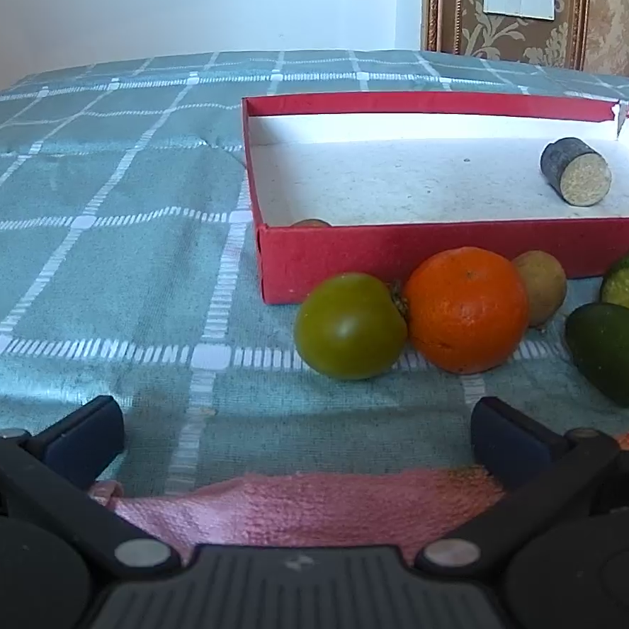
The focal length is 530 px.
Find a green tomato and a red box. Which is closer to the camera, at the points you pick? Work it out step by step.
Green tomato: pixel (349, 331), depth ≈ 15.7 cm
Red box: pixel (412, 175), depth ≈ 30.3 cm
Compare the depths: 15.7 < 30.3
Closer: green tomato
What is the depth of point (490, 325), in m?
0.157
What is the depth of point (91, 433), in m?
0.119
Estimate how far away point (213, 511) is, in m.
0.115
